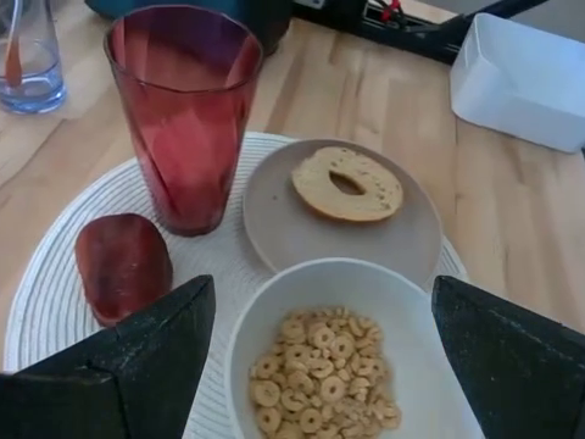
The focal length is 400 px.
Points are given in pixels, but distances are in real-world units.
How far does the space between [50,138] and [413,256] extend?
14.14 inches

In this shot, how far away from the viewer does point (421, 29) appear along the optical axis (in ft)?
1.93

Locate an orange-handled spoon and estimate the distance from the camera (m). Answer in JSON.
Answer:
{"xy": [12, 49], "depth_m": 0.336}

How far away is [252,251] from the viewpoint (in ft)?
1.12

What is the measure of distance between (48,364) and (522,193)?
504 mm

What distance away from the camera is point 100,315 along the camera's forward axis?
0.25 m

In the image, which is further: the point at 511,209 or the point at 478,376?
the point at 511,209

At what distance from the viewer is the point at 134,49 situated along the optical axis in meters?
0.25

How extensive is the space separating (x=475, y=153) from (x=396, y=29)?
0.764 feet

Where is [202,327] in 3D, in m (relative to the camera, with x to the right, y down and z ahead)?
(-0.021, 0.026, 0.094)

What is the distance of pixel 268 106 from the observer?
45.8 cm

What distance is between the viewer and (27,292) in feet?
0.93

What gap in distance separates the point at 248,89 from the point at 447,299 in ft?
0.56

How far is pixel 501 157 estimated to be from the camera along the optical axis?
492mm

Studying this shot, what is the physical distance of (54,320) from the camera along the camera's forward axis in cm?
27.6

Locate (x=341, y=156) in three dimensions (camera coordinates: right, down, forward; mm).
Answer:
(50, -64, 402)

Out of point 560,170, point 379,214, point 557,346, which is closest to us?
point 557,346

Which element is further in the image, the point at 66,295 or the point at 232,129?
the point at 66,295
